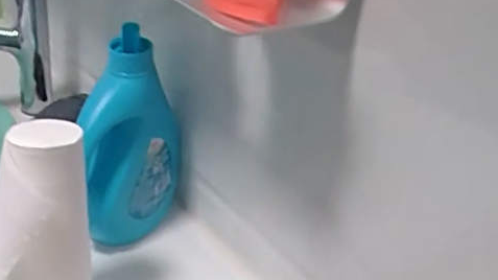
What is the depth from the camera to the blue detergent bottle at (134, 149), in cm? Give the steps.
Edges: (124, 22), (148, 235)
Physical size across the line of sight ~ 22.6 cm
Apparent size = sqrt((148 - 124)**2 + (235 - 22)**2) = 214 px
Focal length ~ 590 px
Distance = focal length * physical size / apparent size = 590 * 22.6 / 214 = 62.3 cm
